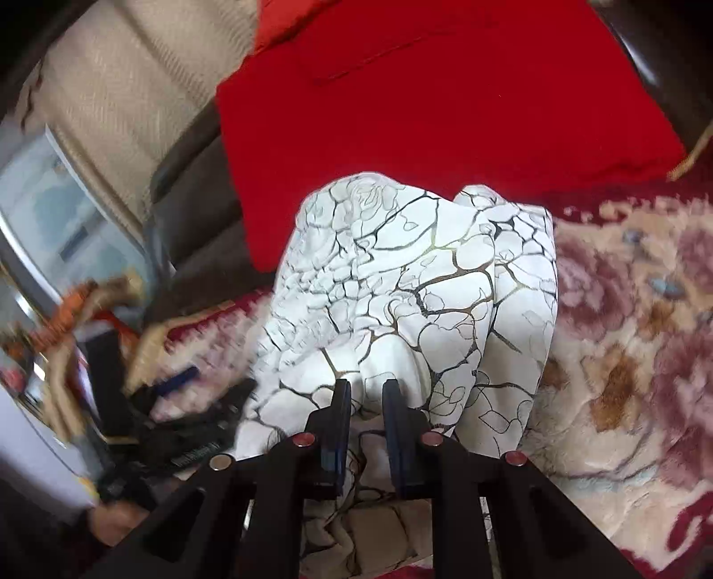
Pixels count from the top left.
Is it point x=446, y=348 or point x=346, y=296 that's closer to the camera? Point x=446, y=348.
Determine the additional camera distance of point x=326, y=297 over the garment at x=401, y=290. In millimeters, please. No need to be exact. Approximately 41 millimeters.
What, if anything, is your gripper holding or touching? The black gripper's fingers are at the white cloth with dark crackle-like lines, but it's unclear whether they are gripping it.
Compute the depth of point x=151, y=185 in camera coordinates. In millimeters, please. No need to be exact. Approximately 683 millimeters.
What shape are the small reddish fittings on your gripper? Round
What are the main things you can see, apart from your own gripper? Patterned white cloth, red cloth, floral blanket, dark leather-like seat, glass-topped table
